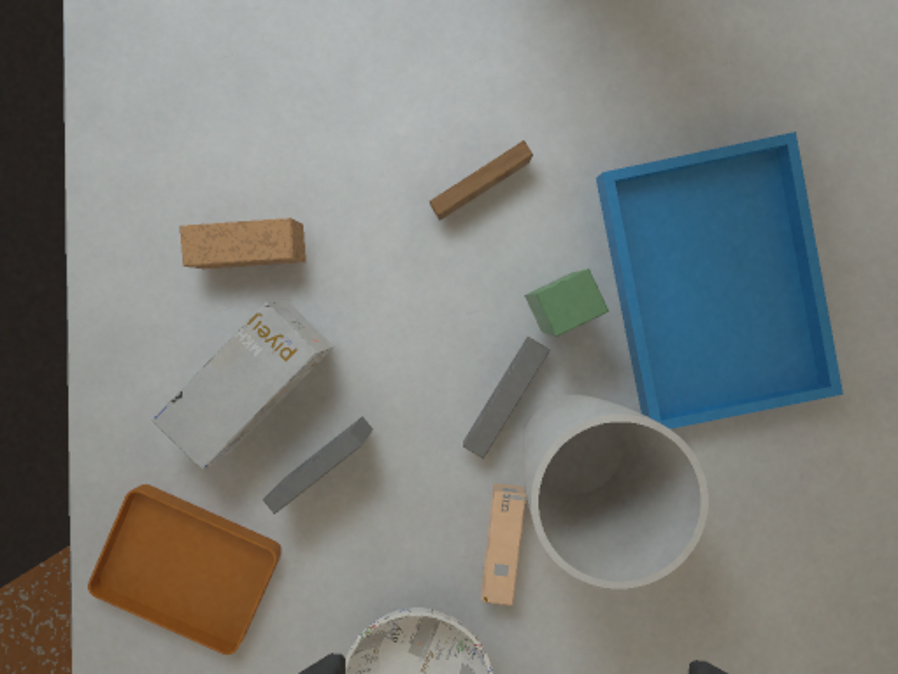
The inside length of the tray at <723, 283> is 14.4 cm.
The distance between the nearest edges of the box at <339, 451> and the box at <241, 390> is 3.5 cm.
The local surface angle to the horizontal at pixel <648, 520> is 87°.
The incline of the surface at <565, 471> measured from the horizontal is 0°.
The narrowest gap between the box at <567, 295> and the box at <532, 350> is 0.7 cm.
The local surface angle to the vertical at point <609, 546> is 3°.
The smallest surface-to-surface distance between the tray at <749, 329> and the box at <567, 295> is 2.1 cm.
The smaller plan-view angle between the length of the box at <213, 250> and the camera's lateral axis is 4°.
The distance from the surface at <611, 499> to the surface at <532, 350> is 9.8 cm.
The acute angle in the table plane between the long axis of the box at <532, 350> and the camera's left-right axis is 59°.
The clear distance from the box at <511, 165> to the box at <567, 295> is 6.6 cm.
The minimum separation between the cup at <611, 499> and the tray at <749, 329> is 1.1 cm.
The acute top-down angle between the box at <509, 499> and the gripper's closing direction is 84°.
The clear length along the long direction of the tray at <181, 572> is 9.8 cm.
